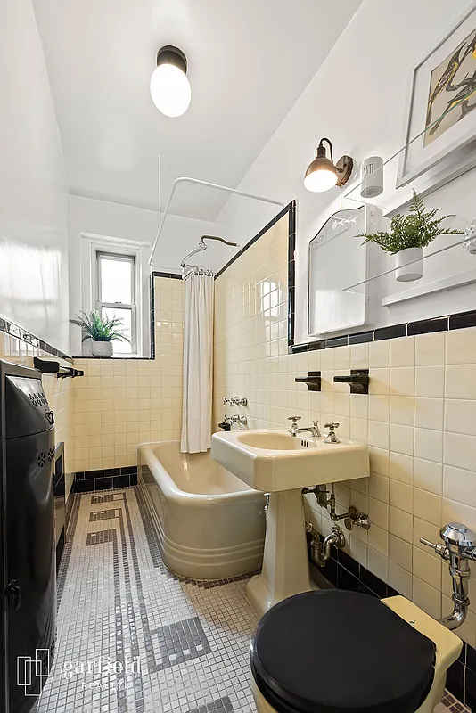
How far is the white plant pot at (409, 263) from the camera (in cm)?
111.1
